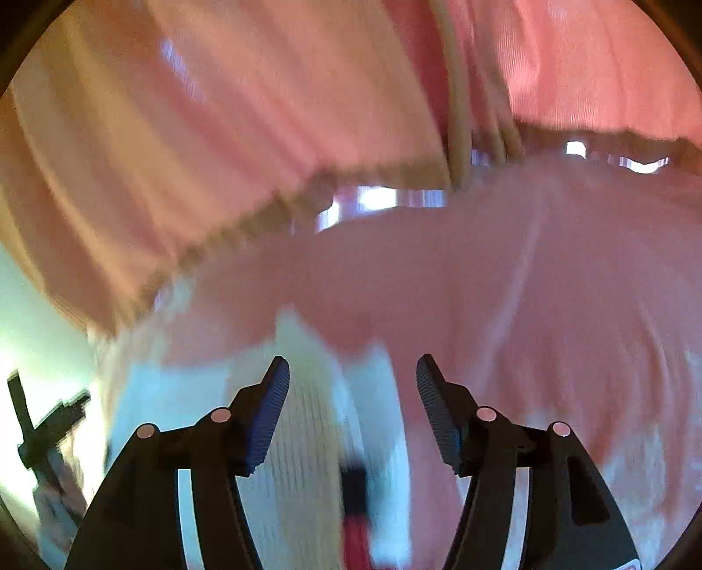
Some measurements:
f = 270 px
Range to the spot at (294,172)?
40.3cm.
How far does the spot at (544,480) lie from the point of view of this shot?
4.8cm.
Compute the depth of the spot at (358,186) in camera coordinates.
45.1cm.
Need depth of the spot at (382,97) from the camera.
29.0cm.
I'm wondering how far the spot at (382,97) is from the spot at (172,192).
38.7cm.
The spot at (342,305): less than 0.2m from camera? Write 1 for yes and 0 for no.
0
